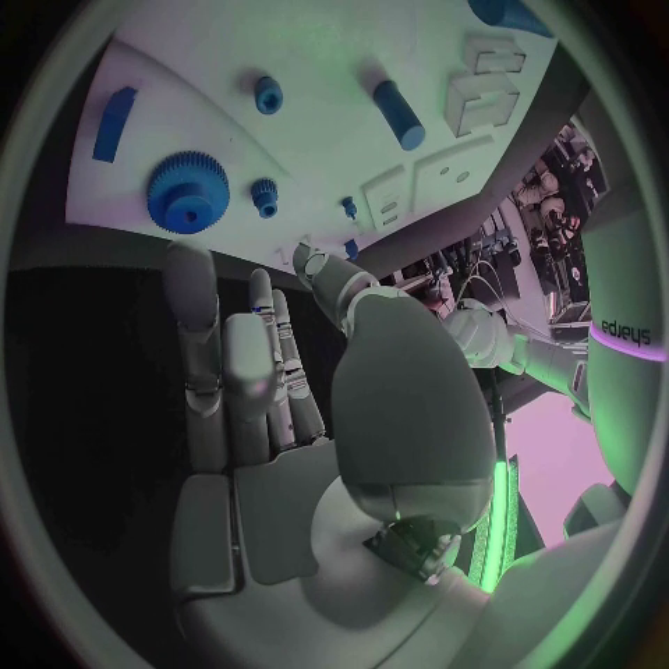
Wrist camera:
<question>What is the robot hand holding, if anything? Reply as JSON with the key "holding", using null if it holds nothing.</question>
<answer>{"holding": null}</answer>
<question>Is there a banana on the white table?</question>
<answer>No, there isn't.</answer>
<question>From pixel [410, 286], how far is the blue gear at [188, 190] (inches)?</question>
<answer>67.0</answer>
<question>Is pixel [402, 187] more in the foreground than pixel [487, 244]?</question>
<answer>Yes.</answer>
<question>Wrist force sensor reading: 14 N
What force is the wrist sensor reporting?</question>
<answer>The wrist sensor is reporting a force of 14 N.</answer>
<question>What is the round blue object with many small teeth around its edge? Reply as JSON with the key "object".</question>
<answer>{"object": "gear"}</answer>
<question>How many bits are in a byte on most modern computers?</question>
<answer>Eight bits</answer>
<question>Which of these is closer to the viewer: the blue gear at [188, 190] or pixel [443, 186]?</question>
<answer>blue gear at [188, 190]</answer>
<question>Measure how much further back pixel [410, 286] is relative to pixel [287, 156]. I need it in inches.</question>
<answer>56.7</answer>
